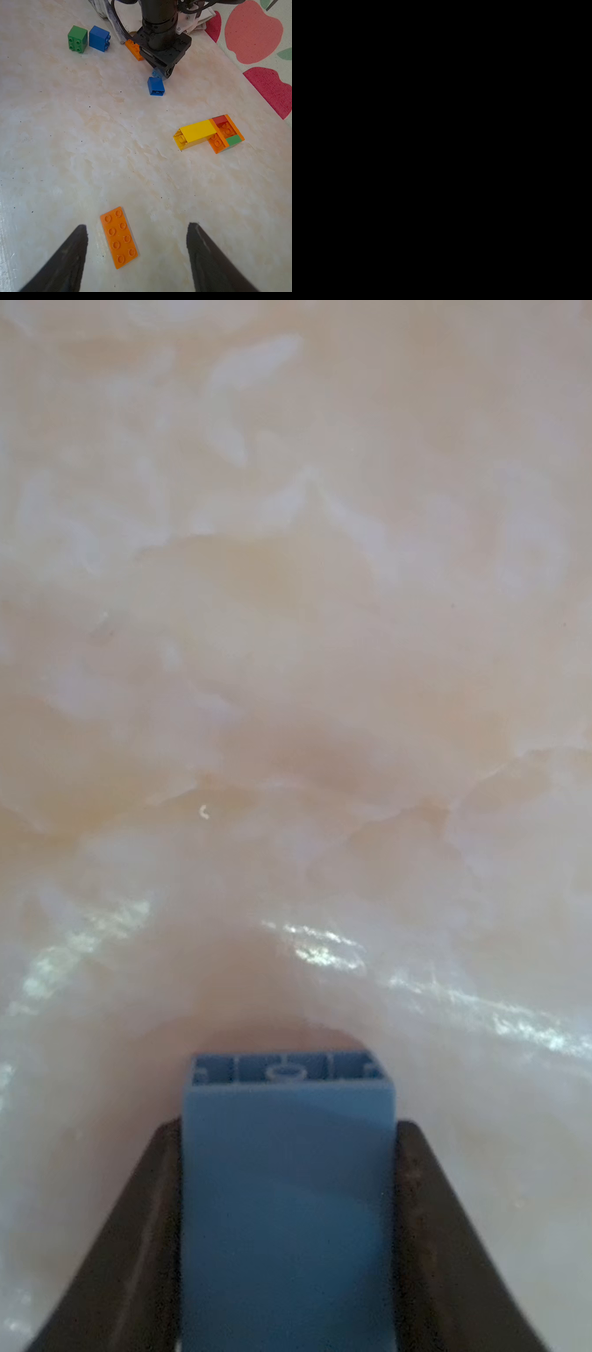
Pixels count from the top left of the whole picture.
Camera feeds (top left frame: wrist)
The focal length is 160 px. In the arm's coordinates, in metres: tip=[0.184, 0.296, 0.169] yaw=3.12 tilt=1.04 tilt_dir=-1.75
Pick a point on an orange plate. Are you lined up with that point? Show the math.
Orange plate: at (119, 237)
Spot straight below the gripper: (107, 243)
Offset right in the picture ≈ 0.016 m
Offset up in the picture ≈ 0.006 m
Picture right, in the arm's axes = (cos(yaw), sin(yaw)) = (cos(3.12), sin(3.12)) = (-1.000, 0.022)
Picture up, in the arm's axes = (-sin(yaw), cos(yaw)) = (-0.022, -1.000)
Move = offset right × picture right + offset up × picture up = 0.016 × (-1.000, 0.022) + 0.006 × (-0.022, -1.000) = (-0.016, -0.006) m
Goal = tip + move = (0.184, 0.296) + (-0.016, -0.006) = (0.168, 0.290) m
Length of the move = √((-0.016)² + (-0.006)²) = 0.017 m
Lined up (within 0.02 m)? 0.017 < 0.02, so yes
